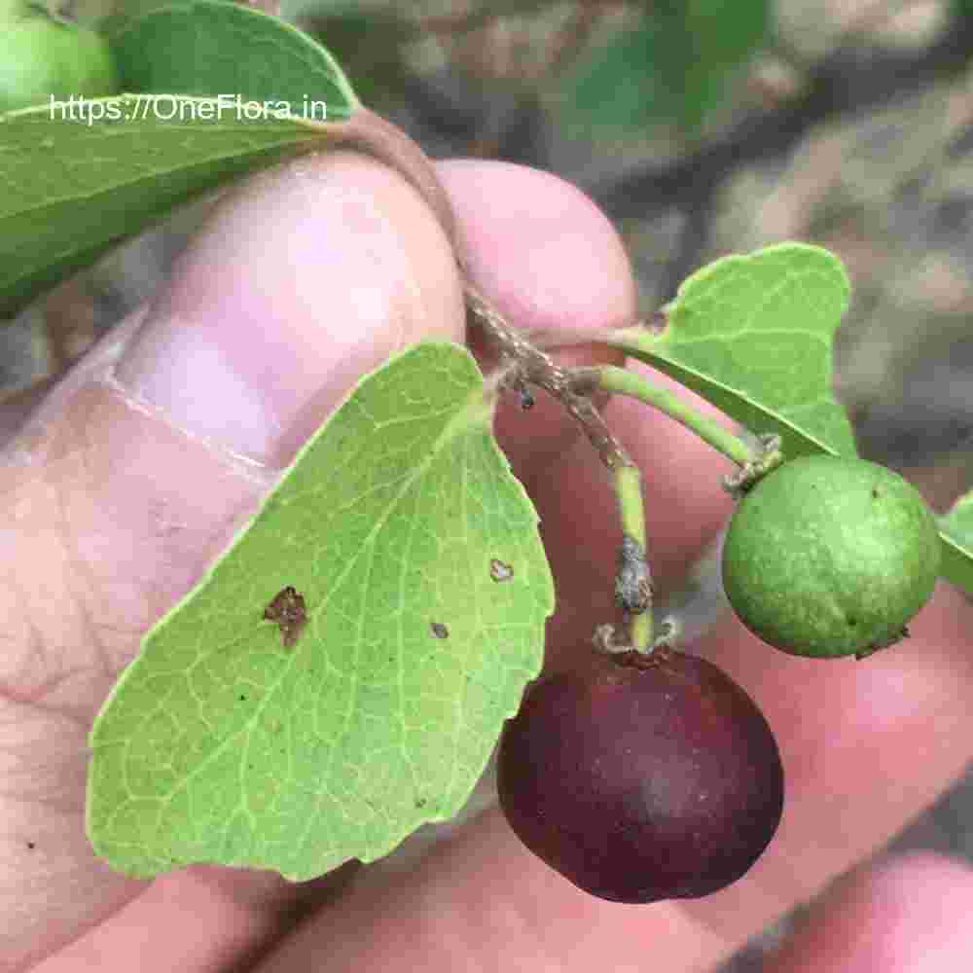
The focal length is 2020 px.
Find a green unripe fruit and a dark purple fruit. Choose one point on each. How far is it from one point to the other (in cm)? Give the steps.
Green unripe fruit: pixel (830, 557), depth ≈ 10.9 cm
Dark purple fruit: pixel (641, 777), depth ≈ 11.2 cm
Gap across the image ≈ 1.6 cm
Depth gap = 11.2 − 10.9 = 0.3 cm
Straight-line distance = √(gap across the image² + depth gap²) = √(1.6² + 0.3²) = 1.6 cm
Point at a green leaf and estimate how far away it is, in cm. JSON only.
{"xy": [355, 654], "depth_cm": 11.3}
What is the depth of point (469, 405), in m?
0.117
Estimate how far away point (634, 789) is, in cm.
11.2
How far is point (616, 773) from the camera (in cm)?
11.2
